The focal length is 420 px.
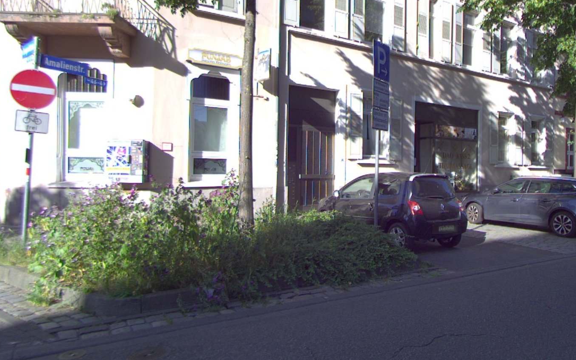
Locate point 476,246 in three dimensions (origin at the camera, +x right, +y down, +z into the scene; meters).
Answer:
(3.71, 1.27, 7.94)

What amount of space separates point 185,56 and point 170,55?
376mm

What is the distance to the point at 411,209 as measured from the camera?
7.45 m

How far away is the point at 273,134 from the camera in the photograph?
12437 millimetres

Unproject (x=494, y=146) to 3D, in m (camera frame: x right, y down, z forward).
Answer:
(9.19, -1.43, 17.73)

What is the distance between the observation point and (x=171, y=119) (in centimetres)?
1123

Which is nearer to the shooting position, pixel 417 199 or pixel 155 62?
pixel 417 199

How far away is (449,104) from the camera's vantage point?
16323 millimetres

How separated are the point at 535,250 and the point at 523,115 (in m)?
13.5

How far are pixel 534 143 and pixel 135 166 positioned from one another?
737 inches

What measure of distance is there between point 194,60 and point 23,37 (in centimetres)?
392

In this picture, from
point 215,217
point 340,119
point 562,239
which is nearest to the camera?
point 215,217

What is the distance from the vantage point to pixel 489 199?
1171 centimetres

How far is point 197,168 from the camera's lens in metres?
11.8

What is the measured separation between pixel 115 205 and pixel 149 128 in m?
5.60

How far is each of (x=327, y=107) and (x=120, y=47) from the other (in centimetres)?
644

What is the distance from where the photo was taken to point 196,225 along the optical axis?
19.2ft

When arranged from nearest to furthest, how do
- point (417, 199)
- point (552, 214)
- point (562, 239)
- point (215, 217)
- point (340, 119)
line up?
point (215, 217) < point (417, 199) < point (562, 239) < point (552, 214) < point (340, 119)

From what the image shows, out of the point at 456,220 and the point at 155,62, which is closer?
the point at 456,220

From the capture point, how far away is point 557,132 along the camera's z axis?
2023 cm

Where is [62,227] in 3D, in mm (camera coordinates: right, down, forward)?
(-2566, 524, 5096)

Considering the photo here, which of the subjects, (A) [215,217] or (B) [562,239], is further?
(B) [562,239]

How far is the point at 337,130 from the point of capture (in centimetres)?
1378
